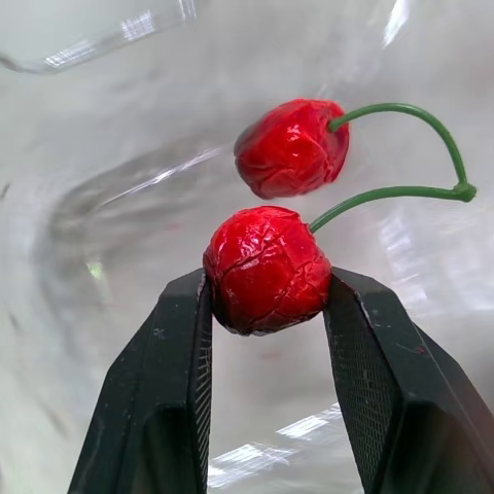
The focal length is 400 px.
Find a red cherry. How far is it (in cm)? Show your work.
Location: (267, 268)
Edge pixels: (254, 208), (281, 329)
Size in pixels = √((281 - 254)² + (329 - 208)²) = 124 px
Actual size ≈ 2.7 cm
Distance = focal length × actual size / size in pixels = 400 × 2.7 / 124 = 8.7 cm
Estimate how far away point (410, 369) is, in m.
0.060
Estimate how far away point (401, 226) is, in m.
0.160
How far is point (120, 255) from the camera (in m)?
0.163
